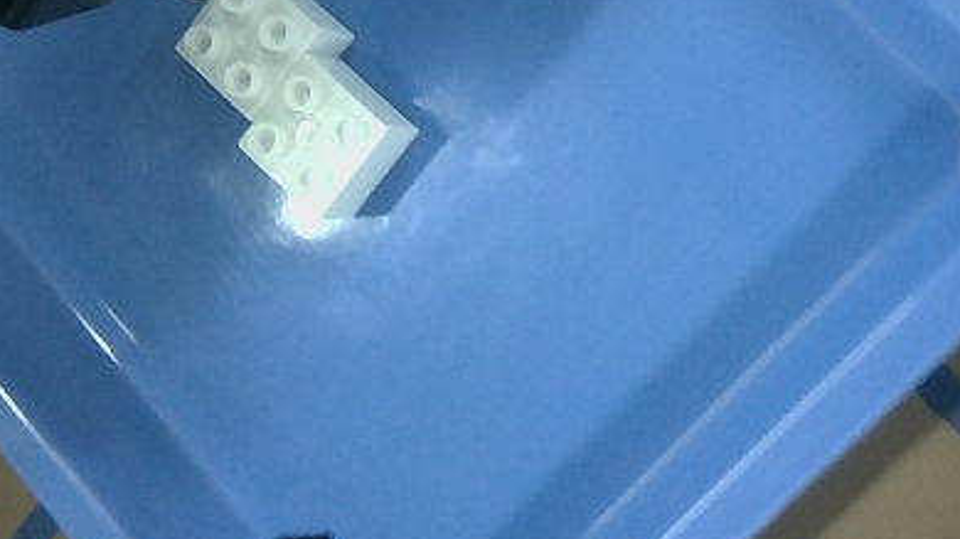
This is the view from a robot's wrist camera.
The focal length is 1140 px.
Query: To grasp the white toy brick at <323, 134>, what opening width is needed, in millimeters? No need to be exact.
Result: ~36 mm
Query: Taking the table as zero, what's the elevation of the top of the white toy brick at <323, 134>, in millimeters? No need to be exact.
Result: ~23 mm
